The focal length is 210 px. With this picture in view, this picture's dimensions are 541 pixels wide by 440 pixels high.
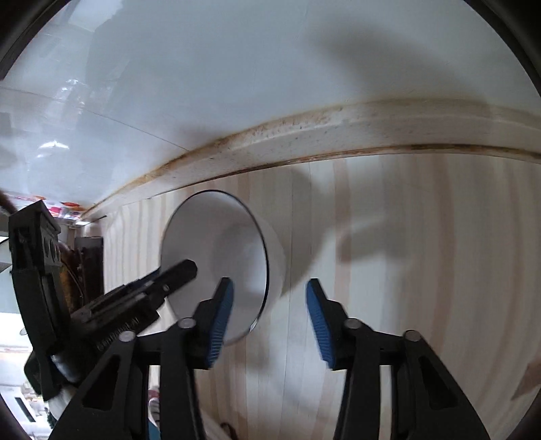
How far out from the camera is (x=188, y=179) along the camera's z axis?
0.23m

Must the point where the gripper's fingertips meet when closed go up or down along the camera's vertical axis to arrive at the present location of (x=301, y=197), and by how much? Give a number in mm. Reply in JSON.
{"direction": "up", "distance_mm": 65}

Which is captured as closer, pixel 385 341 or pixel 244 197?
pixel 385 341

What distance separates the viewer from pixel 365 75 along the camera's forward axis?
0.277 ft

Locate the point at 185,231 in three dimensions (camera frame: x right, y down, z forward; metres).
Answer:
(-0.072, 0.000, 0.170)

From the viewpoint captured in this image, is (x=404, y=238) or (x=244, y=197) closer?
(x=404, y=238)

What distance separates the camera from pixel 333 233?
0.16 meters

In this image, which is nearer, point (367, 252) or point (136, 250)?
point (367, 252)

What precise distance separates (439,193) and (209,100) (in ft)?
0.58

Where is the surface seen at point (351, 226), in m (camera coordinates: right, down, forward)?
(0.063, -0.004, 0.151)

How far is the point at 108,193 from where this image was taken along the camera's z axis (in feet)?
0.99

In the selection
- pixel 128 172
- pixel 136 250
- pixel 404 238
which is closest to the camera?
pixel 404 238

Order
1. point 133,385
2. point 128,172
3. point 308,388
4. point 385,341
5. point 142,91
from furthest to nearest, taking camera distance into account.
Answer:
1. point 128,172
2. point 308,388
3. point 142,91
4. point 385,341
5. point 133,385

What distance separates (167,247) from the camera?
167 mm

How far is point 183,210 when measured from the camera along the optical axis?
16.0 centimetres

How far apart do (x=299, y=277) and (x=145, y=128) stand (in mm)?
178

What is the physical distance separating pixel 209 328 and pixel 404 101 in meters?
0.17

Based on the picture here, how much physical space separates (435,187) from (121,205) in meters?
0.47

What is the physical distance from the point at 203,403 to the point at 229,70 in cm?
37.0

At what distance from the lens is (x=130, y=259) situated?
32.3cm

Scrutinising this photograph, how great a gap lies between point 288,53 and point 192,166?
14.8cm

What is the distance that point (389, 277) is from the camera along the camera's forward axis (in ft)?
0.43

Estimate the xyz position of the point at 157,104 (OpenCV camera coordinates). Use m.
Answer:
(-0.076, -0.086, 0.108)

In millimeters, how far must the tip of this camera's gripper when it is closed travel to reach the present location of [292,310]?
53

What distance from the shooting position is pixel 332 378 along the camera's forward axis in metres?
0.14

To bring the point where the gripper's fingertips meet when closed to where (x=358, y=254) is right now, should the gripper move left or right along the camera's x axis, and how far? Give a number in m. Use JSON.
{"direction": "right", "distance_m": 0.066}

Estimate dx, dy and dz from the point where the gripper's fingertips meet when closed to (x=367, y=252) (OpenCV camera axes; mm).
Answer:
(72, -21, 14)
